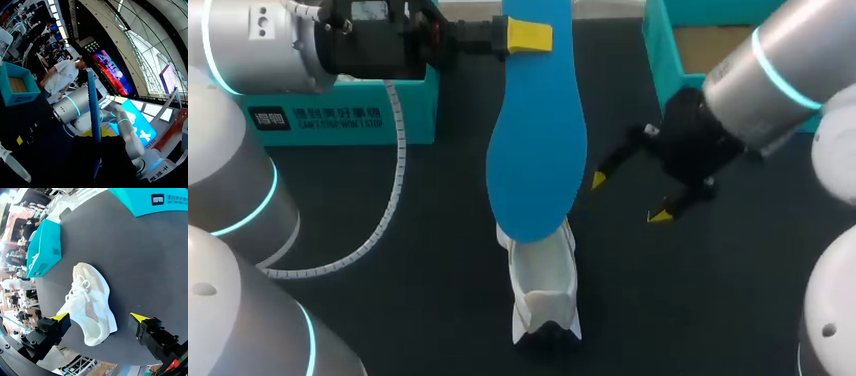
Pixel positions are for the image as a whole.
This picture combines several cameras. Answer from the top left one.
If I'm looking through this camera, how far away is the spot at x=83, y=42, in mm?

Around 5774 mm.

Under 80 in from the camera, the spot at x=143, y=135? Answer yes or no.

Yes.

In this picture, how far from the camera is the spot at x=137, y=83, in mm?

Around 5544 mm.

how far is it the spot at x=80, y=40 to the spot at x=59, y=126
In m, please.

Around 6.888 m.

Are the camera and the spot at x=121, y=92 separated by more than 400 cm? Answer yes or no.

Yes.

